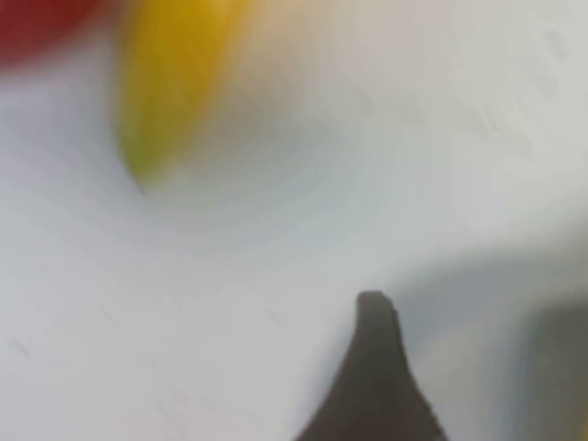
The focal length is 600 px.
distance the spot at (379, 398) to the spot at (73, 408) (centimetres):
23.7
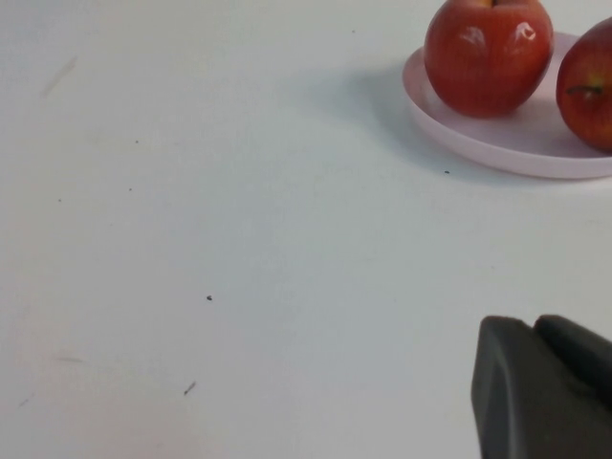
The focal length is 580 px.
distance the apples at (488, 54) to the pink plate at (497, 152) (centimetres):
6.1
